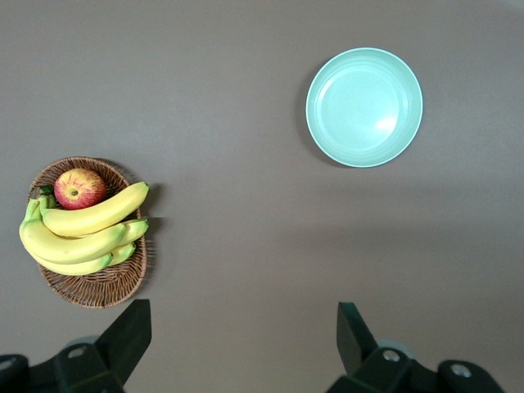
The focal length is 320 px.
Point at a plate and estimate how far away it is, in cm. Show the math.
Location: (364, 94)
Edge pixels: (364, 47), (364, 166)
Span in pixels = 166 - 47 = 119 px
True span: about 19.7 cm
Depth = focal length * true span / span in pixels = 320 * 19.7 / 119 = 53.0 cm
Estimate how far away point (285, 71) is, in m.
0.554
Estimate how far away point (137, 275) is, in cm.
57.7
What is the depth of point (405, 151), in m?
0.568
